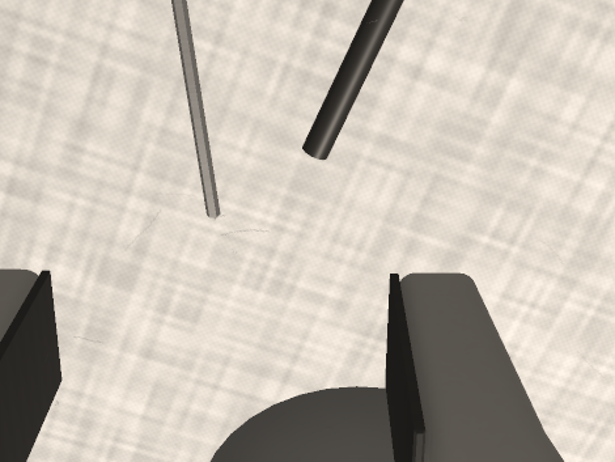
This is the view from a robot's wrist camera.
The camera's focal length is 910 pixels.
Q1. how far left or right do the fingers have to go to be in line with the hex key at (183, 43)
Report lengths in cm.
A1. Estimate: 1.9 cm left.

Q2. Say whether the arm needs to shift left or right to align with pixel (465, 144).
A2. Right!

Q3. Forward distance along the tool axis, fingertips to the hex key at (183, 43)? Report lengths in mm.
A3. 111 mm forward.

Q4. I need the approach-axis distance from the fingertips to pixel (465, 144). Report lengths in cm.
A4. 11.6 cm or so.

